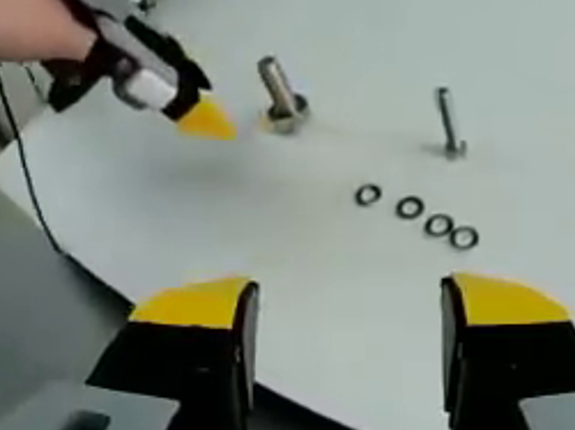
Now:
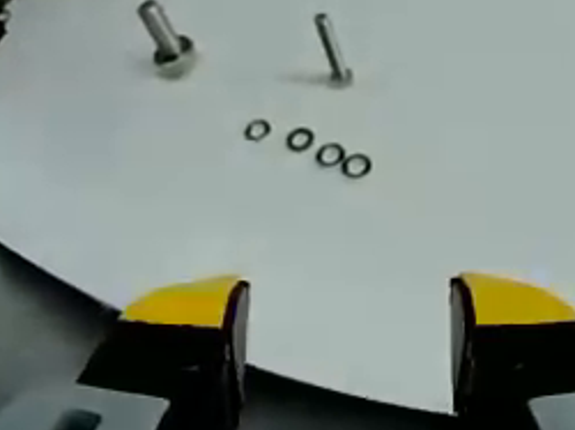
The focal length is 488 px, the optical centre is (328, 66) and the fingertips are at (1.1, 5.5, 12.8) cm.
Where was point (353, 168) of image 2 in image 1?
[461, 240]
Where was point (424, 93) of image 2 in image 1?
[534, 169]
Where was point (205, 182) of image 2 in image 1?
[312, 242]
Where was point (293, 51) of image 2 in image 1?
[409, 120]
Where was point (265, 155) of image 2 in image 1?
[374, 220]
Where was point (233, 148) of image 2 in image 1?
[342, 211]
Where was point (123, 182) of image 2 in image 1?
[227, 233]
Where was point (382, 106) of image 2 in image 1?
[494, 180]
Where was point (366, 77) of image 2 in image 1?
[479, 149]
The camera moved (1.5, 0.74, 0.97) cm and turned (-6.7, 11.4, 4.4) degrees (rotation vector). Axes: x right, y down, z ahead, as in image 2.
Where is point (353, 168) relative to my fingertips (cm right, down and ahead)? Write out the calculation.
Match in image 1: (461, 240)
Lens distortion: too large to triangulate
Estimated depth ≈ 29.9 cm
Right of the camera ≈ 1.6 cm
Down from the camera ≈ 6.4 cm
Offset = (right, down, depth) - fingertips = (1.6, 6.4, 29.9) - (1.1, 5.5, 12.8) = (0.5, 0.9, 17.1) cm
Would closing now pinch that exact spot? no
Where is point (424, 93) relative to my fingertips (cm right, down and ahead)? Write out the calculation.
Match in image 1: (534, 169)
Lens distortion: too large to triangulate
Estimated depth ≈ 32.7 cm
Right of the camera = (x - centre x) * depth / focal length = (424 - 328) * 32.7 / 488 = 6.4 cm
Down from the camera = (y - centre y) * depth / focal length = (93 - 66) * 32.7 / 488 = 1.8 cm
Offset = (right, down, depth) - fingertips = (6.4, 1.8, 32.7) - (1.1, 5.5, 12.8) = (5.3, -3.7, 19.9) cm
Would closing now pinch that exact spot? no
